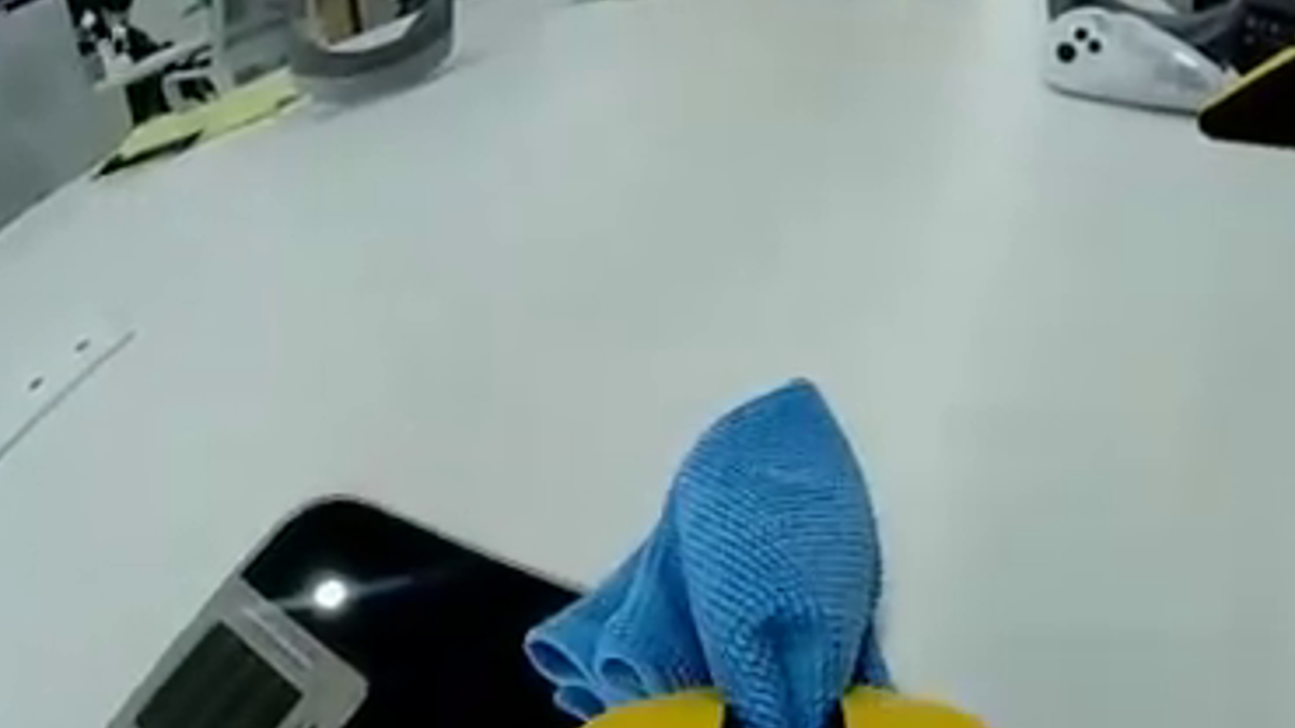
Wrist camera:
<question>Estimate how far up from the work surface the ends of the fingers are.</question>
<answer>around 0.020 metres</answer>
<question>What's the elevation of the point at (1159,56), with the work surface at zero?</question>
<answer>around 0.036 metres</answer>
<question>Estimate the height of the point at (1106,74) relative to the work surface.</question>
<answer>around 0.020 metres</answer>
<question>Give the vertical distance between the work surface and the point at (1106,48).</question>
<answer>around 0.036 metres</answer>
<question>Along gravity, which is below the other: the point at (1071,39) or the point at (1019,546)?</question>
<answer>the point at (1019,546)</answer>
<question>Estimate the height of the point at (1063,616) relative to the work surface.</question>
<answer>around 0.000 metres</answer>
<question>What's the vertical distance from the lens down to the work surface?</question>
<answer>around 0.136 metres</answer>
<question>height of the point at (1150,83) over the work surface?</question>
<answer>around 0.019 metres</answer>
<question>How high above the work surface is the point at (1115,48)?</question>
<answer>around 0.037 metres</answer>
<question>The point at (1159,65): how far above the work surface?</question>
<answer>around 0.031 metres</answer>
